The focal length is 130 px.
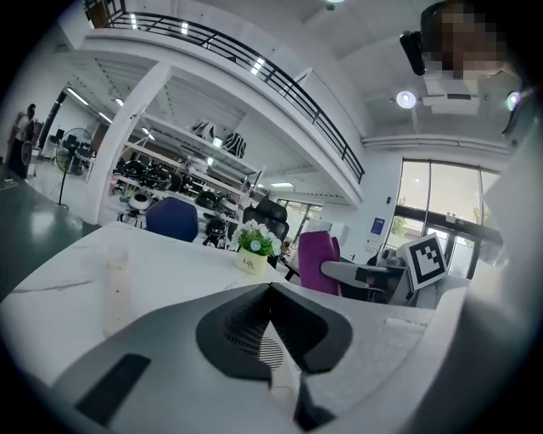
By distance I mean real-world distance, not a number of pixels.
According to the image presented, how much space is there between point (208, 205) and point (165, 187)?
648mm

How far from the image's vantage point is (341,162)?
2.507 m

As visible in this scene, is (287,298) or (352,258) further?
(352,258)

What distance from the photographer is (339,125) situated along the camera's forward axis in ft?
9.208

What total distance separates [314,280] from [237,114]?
295.6 cm

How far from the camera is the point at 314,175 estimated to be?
10.395 ft

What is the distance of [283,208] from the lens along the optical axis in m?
1.343

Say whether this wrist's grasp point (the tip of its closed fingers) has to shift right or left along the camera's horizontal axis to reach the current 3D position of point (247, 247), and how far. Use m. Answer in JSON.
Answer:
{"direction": "left", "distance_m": 0.089}

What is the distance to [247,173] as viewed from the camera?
2218mm

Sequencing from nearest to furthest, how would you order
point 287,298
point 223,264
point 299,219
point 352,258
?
point 287,298 < point 223,264 < point 352,258 < point 299,219

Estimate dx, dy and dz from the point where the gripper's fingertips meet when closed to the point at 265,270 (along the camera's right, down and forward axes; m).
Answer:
(-0.027, 0.174, 0.422)

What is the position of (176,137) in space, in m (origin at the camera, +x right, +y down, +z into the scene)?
(-1.444, -1.265, 1.544)

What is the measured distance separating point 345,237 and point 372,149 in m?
3.227

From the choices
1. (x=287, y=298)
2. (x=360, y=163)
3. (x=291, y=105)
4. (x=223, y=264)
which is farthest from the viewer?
(x=360, y=163)

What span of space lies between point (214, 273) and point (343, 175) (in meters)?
3.301

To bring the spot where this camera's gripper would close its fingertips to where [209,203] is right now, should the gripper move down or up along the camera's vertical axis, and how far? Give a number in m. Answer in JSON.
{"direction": "up", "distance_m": 0.266}

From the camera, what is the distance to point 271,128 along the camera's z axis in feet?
6.044

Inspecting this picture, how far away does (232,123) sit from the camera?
2.445 m

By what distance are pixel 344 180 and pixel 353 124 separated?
2.246 m

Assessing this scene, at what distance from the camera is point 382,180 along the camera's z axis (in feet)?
9.821

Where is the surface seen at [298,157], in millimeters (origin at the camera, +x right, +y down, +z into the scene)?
(701, -1502, 2912)

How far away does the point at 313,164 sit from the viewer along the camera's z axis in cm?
241.3

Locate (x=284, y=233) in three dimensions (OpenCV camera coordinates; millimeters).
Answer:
(161, 160, 1343)

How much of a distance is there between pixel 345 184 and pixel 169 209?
3.448 m

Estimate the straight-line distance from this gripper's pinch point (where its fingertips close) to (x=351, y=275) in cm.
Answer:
12.5

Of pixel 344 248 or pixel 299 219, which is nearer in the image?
pixel 344 248
